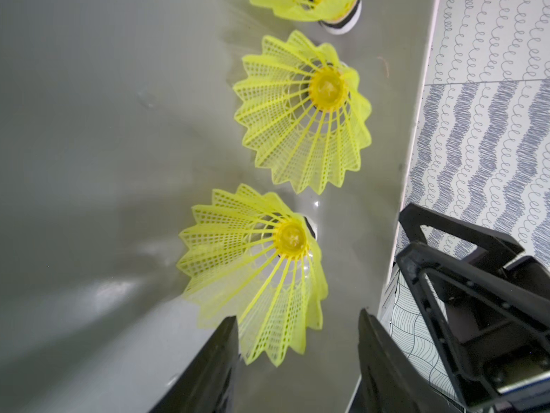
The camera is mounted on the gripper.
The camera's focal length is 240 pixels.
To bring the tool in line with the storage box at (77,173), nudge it left.
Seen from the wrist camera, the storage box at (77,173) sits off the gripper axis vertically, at 0.062 meters up.
